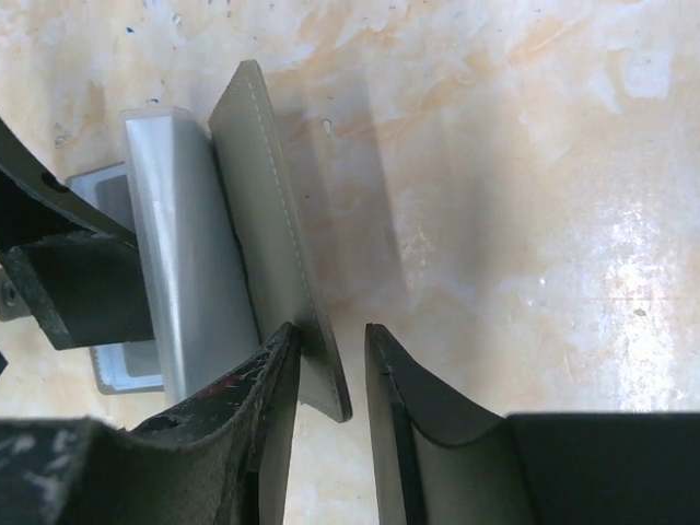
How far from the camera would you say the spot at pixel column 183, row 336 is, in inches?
around 5.8 inches

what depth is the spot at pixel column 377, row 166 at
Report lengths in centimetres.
around 17.2 centimetres

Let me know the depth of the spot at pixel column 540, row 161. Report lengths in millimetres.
around 154 millimetres

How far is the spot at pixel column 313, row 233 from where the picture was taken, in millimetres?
around 183 millimetres

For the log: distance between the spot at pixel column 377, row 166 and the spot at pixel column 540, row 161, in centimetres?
around 5.5 centimetres

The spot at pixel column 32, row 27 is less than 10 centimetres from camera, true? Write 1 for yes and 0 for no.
0

